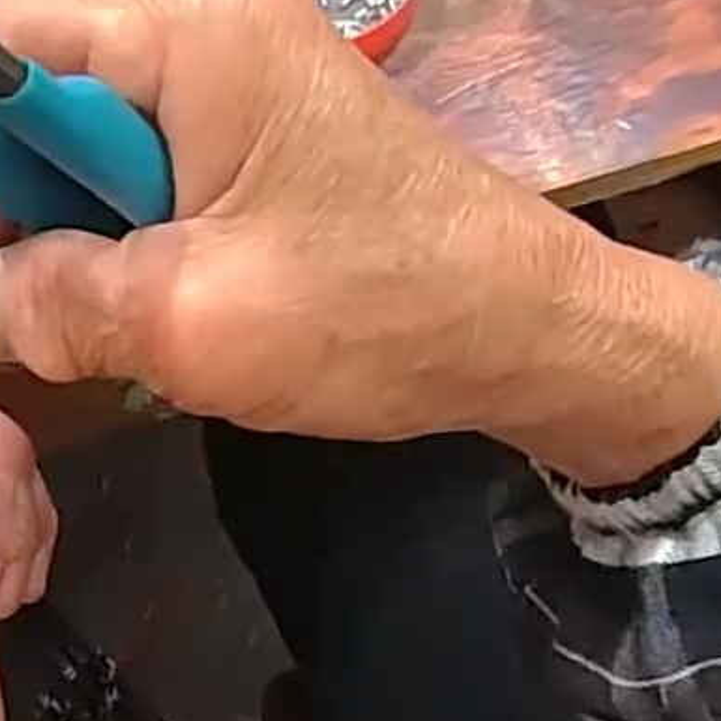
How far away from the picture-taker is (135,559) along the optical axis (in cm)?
105.7

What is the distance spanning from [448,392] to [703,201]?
116.7 cm

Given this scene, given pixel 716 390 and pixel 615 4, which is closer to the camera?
pixel 716 390

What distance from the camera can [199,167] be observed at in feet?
0.51

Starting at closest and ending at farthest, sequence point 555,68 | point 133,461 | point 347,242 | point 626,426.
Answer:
point 347,242 < point 626,426 < point 555,68 < point 133,461

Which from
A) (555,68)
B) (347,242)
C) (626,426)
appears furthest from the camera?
(555,68)

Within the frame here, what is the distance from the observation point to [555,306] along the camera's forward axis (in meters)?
0.17

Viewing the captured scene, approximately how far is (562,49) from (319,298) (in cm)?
25.2

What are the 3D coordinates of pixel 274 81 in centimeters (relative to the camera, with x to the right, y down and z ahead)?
(-1.2, -3.9, 15.1)

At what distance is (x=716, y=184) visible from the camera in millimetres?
1250

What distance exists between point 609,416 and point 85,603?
0.94m

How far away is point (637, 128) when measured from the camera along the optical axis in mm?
362

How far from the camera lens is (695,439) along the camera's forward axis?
19.1 cm

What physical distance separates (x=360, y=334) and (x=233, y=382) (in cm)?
2.0

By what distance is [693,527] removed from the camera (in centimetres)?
19.9

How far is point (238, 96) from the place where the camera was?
150mm

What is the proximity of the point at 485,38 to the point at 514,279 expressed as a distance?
233mm

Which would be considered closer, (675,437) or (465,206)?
(465,206)

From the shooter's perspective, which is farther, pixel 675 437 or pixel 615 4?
pixel 615 4

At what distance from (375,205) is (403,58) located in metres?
0.23

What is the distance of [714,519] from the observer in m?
0.20

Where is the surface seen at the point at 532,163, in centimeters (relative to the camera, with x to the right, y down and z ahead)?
(5.6, -6.5, 35.7)

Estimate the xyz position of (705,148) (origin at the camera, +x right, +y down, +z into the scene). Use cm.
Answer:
(11.3, -7.0, 36.0)
